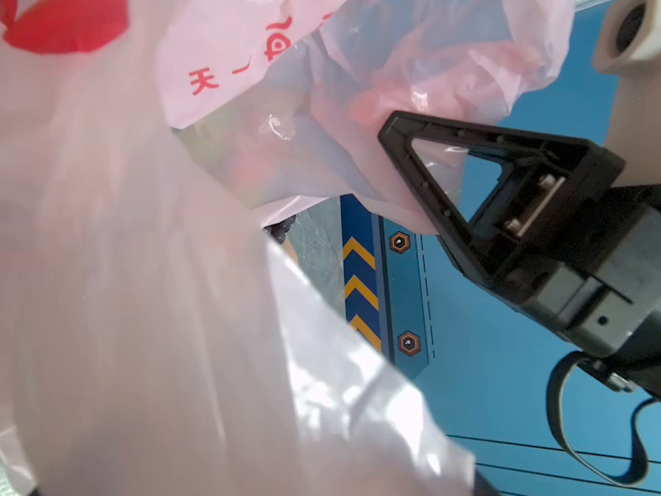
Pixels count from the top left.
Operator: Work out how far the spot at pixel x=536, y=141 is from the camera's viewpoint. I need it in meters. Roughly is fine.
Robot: Roughly 0.17 m
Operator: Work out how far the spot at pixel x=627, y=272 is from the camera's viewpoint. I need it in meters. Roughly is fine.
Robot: Roughly 0.14 m
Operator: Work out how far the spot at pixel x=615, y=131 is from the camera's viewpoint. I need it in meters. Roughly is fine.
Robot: Roughly 0.19 m
